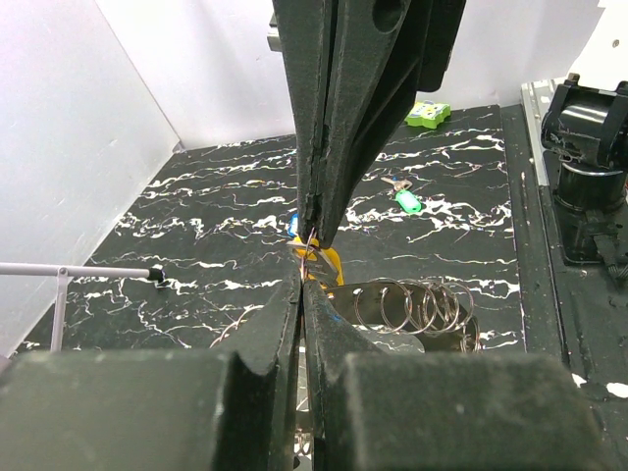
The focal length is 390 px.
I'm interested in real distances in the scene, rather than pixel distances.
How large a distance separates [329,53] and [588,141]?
0.36 metres

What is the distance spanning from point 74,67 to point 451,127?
68.0 cm

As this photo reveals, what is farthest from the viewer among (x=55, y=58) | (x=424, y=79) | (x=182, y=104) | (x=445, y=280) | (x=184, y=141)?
(x=184, y=141)

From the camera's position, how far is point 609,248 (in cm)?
38.6

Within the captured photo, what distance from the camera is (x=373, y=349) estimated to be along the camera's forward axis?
81mm

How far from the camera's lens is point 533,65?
0.61 meters

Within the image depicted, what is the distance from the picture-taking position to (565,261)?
40.5cm

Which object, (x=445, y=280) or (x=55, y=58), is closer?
(x=445, y=280)

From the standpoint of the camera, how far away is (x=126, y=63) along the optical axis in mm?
796

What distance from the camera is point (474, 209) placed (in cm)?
49.6

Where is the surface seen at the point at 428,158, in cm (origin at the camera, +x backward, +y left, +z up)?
(-59.9, -19.0, 12.5)

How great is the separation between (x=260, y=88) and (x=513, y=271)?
22.94 inches

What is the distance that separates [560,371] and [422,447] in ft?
0.05

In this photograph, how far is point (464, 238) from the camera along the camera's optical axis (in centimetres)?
46.7

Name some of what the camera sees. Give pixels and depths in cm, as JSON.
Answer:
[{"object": "green block", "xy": [429, 115], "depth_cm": 64.8}]

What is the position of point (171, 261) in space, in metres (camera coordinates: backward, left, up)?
(-0.623, 0.220, -0.037)

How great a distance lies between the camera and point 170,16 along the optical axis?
708 millimetres

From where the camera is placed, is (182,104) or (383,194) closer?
(383,194)
